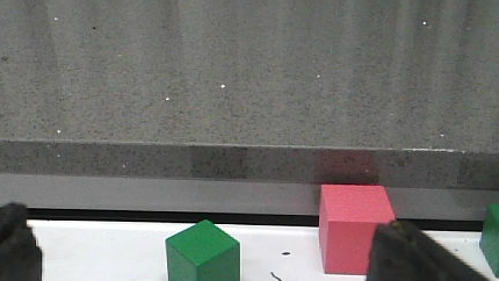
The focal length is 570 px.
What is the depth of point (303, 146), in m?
0.556
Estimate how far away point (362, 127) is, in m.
0.591
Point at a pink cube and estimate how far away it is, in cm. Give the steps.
Pixel: (353, 208)
Opposite edges: (356, 185), (356, 273)
Size in pixels = 273 - 185 = 88 px
True size: about 8.2 cm
Depth = focal length * true size / size in pixels = 570 * 8.2 / 88 = 53.1 cm
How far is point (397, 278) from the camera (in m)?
0.098
